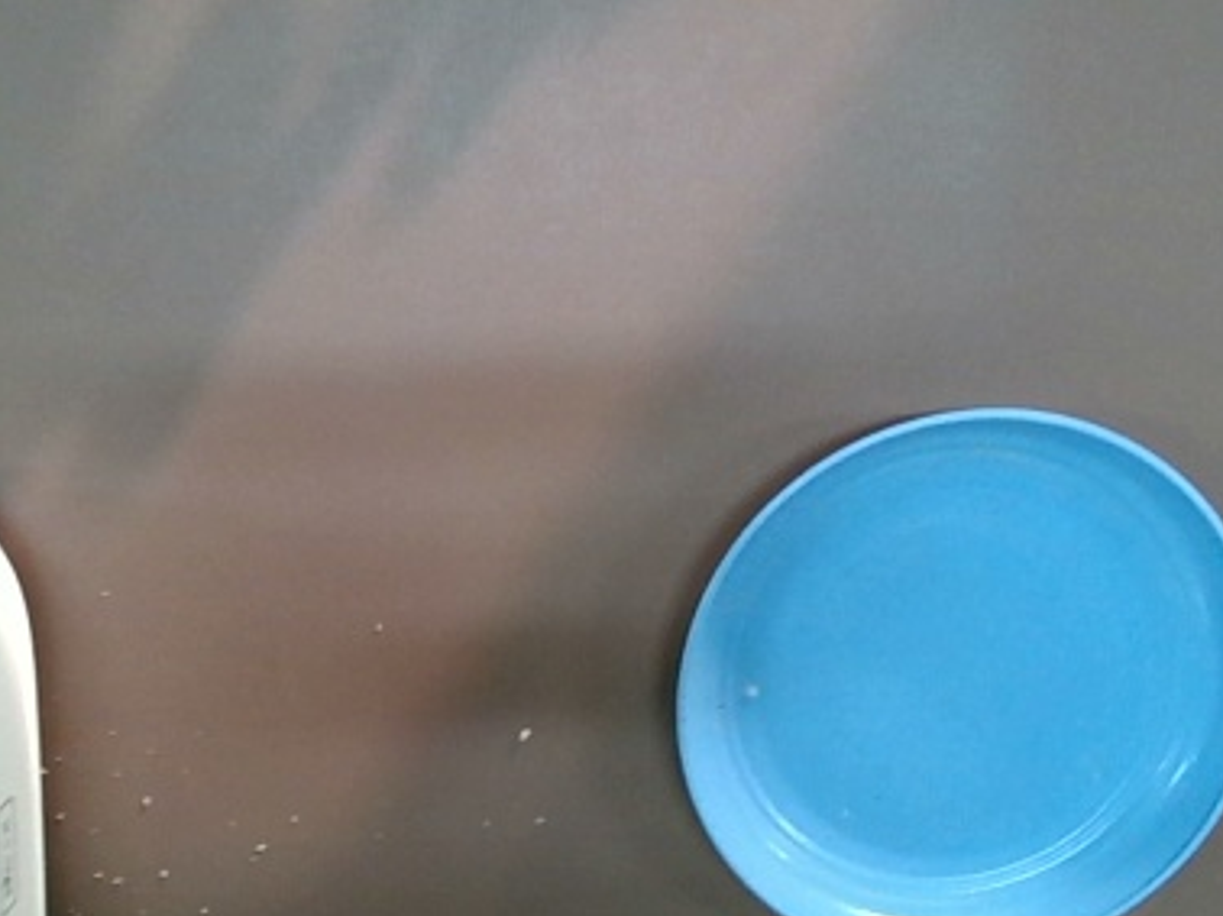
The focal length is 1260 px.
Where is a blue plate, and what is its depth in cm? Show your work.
Pixel: (972, 684)
Endpoints: (761, 898), (1182, 477)
Size in the image = √((1182 − 761)² + (898 − 477)²) = 595 px
True size ≈ 20.0 cm
Depth = focal length × true size / size in the image = 1260 × 20.0 / 595 = 42.4 cm
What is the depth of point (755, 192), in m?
0.40
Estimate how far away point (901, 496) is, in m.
0.42
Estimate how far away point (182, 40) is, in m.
0.39
